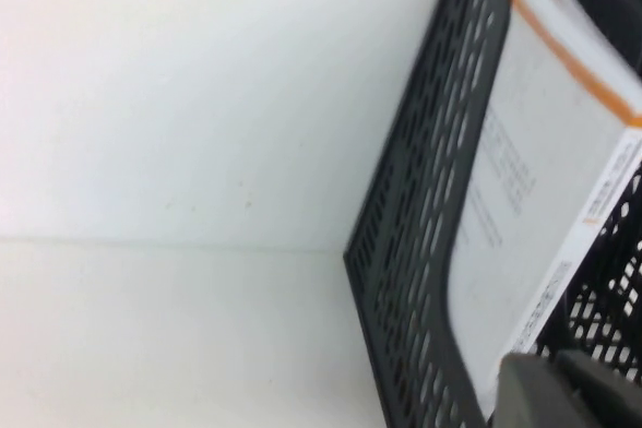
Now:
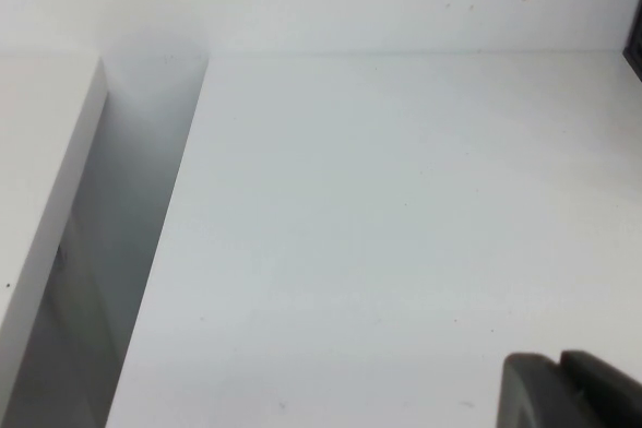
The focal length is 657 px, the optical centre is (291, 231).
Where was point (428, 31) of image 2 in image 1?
[149, 226]
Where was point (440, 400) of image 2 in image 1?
out of view
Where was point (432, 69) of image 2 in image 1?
[151, 270]
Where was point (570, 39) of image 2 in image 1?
[294, 241]
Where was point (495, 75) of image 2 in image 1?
[215, 284]
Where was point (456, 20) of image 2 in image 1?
[179, 218]
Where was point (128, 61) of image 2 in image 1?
out of view
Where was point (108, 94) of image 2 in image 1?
out of view
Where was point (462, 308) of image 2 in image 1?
out of view
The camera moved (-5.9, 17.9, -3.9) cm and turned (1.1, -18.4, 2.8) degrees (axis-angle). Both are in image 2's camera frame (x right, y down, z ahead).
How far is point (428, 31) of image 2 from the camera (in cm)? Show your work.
Match in image 1: (149, 226)
Lens distortion: small
Without the rotation = (149, 226) rotated by (-1.1, 18.4, -2.8) degrees = (363, 240)
Disparity in y = 240 - 31 = 209 px
Pixels from centre = 240 - 231 = 9 px
Depth = (focal length · move down - pixels from centre · move ahead) / disparity = (657 · 17.9 - 9 · (-3.9)) / 209 = (11760.3 - (-35.1)) / 209 = 11795.4 / 209 = 56.4 cm
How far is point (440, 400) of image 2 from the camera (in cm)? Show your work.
Match in image 1: out of view, so can't triangulate
Depth ≈ 30.5 cm
